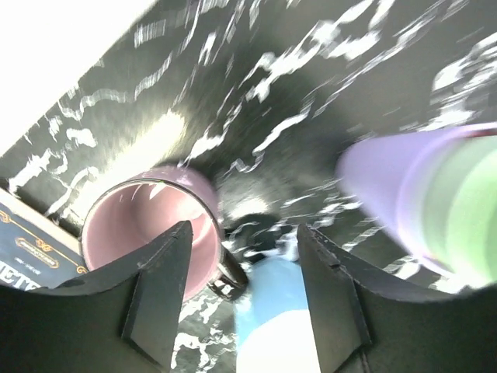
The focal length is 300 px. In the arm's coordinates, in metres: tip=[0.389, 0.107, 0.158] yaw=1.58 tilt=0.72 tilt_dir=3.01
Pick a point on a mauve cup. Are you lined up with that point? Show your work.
Mauve cup: pixel (144, 234)
Going straight down, the gripper lands at: (229, 187)
Error right in the image ≈ -0.078 m
Error up in the image ≈ -0.043 m
Image right, in the arm's axes = (cos(yaw), sin(yaw)) = (cos(1.58), sin(1.58)) = (-0.009, 1.000)
Image up, in the arm's axes = (-sin(yaw), cos(yaw)) = (-1.000, -0.009)
Move = error right * image right + error up * image up = -0.078 * (-0.009, 1.000) + (-0.043) * (-1.000, -0.009) = (0.044, -0.078) m
Goal = tip + move = (0.389, 0.107) + (0.044, -0.078) = (0.433, 0.029) m
Distance to move = sqrt(0.044^2 + (-0.078)^2) = 0.090 m
Lined up (within 0.02 m)? 0.090 >= 0.02, so no
